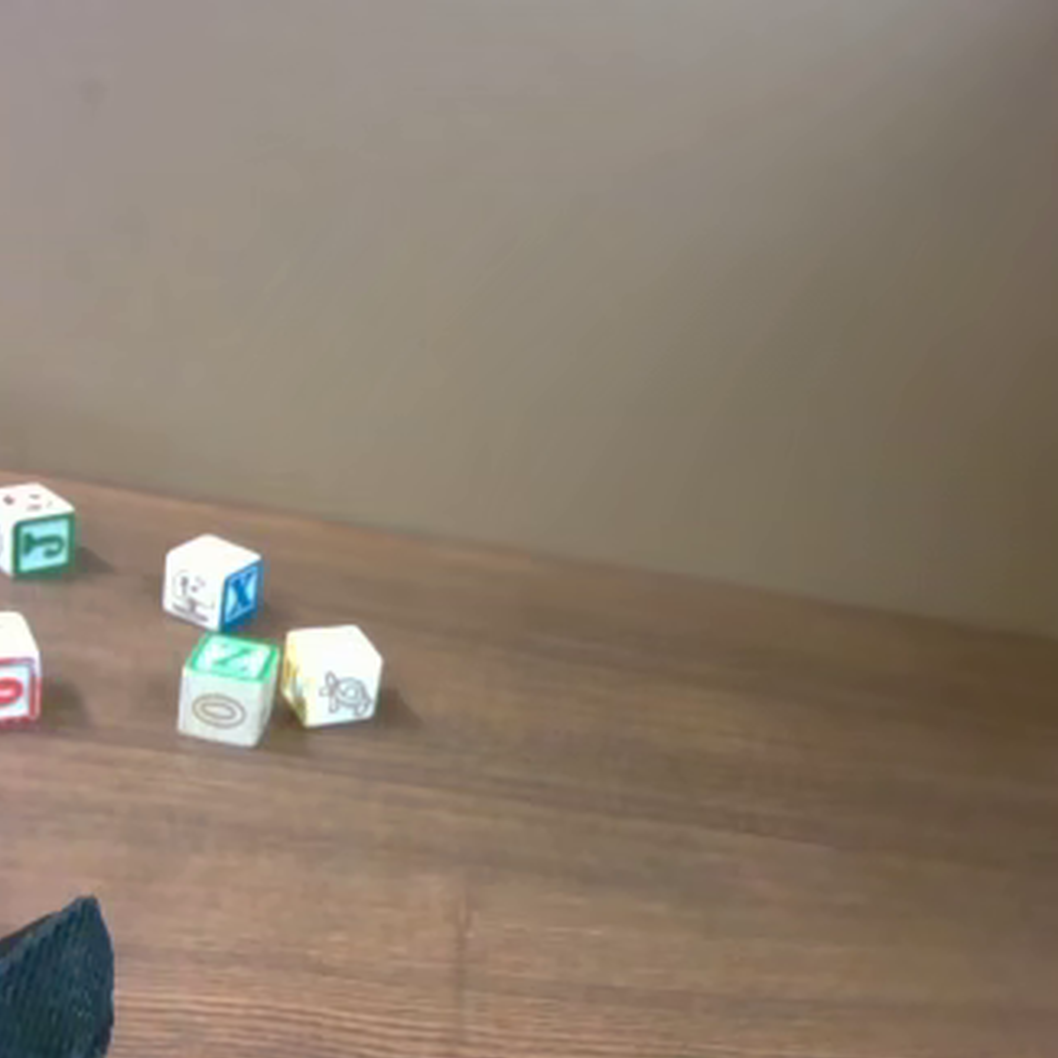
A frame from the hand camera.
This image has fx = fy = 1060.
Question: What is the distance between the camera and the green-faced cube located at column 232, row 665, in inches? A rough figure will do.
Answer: 16 inches

